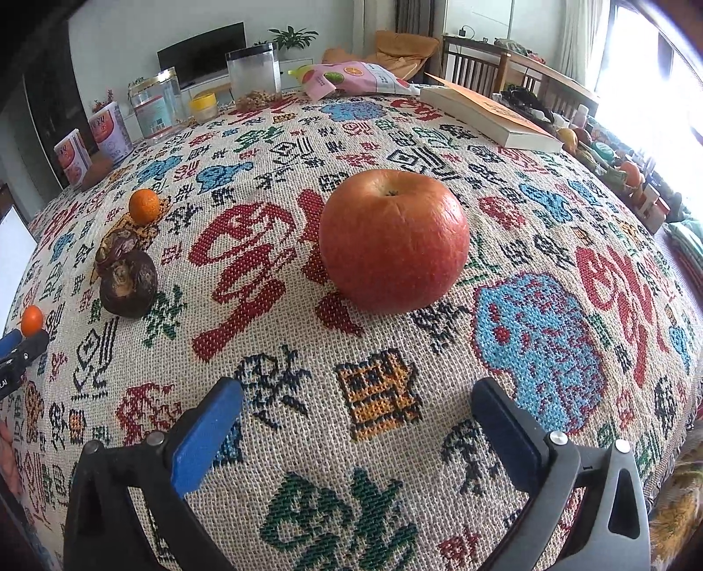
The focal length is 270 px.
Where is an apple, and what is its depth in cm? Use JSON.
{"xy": [394, 230], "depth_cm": 9.0}
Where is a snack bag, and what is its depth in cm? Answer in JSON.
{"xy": [355, 78], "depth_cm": 31.4}
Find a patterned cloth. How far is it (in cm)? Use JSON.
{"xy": [357, 458], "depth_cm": 9.3}
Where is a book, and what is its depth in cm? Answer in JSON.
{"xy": [479, 112], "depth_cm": 26.0}
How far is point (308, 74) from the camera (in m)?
0.315
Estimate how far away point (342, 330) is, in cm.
12.5
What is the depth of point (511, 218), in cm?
17.1
